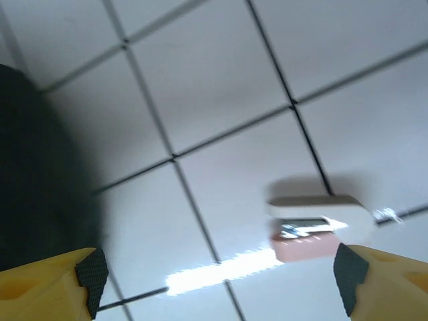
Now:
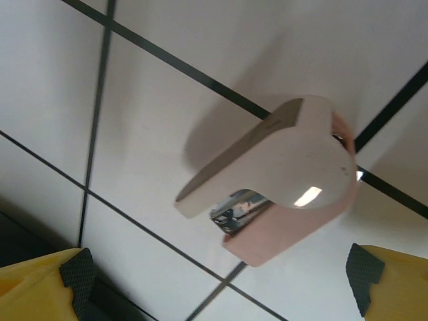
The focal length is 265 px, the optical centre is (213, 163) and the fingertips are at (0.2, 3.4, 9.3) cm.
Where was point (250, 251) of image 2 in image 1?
[290, 252]
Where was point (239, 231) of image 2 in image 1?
[294, 239]
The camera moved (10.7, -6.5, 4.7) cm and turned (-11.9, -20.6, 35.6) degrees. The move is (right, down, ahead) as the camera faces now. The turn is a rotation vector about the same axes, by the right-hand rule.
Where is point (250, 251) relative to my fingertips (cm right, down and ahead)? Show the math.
In image 1: (290, 252)
Lens distortion: small
Without the rotation = (290, 252) rotated by (11.9, 20.6, -35.6) degrees = (431, 105)
Shift in x = 431 - 250 = 181 px
Pixels from centre = 431 - 213 = 218 px
Depth = (focal length × move right - pixels from centre × move ahead) / shift = (265 × 10.7 - 218 × 4.7) / 181 = (2835.5 - 1024.6) / 181 = 1810.9 / 181 = 10.0 cm
Right of the camera = (x - centre x) × depth / focal length = (250 - 213) × 10.0 / 265 = 1.4 cm
Down from the camera = (y - centre y) × depth / focal length = (251 - 163) × 10.0 / 265 = 3.3 cm
Offset = (right, down, depth) - fingertips = (1.4, 3.3, 10.0) - (0.2, 3.4, 9.3) = (1.2, -0.1, 0.7) cm
Would the fingertips close on that exact spot? maybe
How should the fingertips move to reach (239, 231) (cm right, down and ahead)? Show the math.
In image 1: (294, 239)
Lens distortion: small
Without the rotation = (294, 239) rotated by (11.9, 20.6, -35.6) degrees = (428, 89)
Shift in x = 428 - 239 = 189 px
Pixels from centre = 428 - 213 = 215 px
Depth = (focal length × move right - pixels from centre × move ahead) / shift = (265 × 10.7 - 215 × 4.7) / 189 = (2835.5 - 1010.5) / 189 = 1825 / 189 = 9.7 cm
Right of the camera = (x - centre x) × depth / focal length = (239 - 213) × 9.7 / 265 = 1.0 cm
Down from the camera = (y - centre y) × depth / focal length = (231 - 163) × 9.7 / 265 = 2.5 cm
Offset = (right, down, depth) - fingertips = (1.0, 2.5, 9.7) - (0.2, 3.4, 9.3) = (0.8, -0.9, 0.4) cm
Would the fingertips close on that exact spot? maybe
